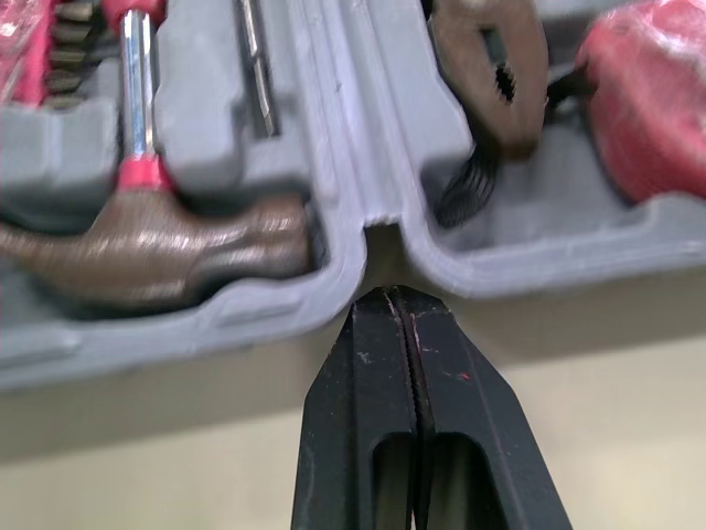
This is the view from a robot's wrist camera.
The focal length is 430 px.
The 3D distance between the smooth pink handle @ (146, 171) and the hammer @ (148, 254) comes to 2.1 centimetres.
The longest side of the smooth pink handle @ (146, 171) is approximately 1.1 centimetres.
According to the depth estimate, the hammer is 8.9 centimetres from the camera.
